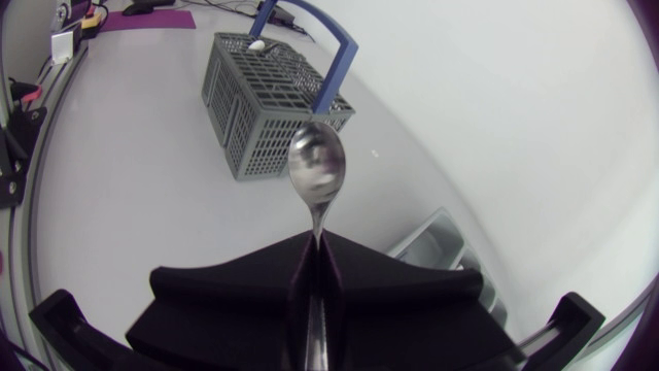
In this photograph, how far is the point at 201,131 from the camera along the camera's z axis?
320 millimetres

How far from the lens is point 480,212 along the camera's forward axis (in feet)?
1.900

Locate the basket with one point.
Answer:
(263,130)

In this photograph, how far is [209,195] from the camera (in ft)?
0.862

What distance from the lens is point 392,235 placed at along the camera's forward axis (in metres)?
0.370

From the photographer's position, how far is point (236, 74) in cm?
25.4

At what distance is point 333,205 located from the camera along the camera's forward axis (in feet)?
1.152

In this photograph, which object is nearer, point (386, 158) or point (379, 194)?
point (379, 194)

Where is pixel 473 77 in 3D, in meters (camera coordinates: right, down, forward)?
(0.445, -0.279, 0.534)

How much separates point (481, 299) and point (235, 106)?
52.0 cm

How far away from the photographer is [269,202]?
0.983ft

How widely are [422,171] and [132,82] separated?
69.9 centimetres

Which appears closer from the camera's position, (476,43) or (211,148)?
(211,148)

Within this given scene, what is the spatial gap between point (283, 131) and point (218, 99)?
0.133 m

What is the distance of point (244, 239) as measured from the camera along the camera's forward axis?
0.250 meters

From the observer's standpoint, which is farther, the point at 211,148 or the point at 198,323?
the point at 211,148

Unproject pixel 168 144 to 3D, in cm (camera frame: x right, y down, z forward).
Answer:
(-21.0, -4.0, 27.4)

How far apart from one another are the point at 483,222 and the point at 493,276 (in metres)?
0.183
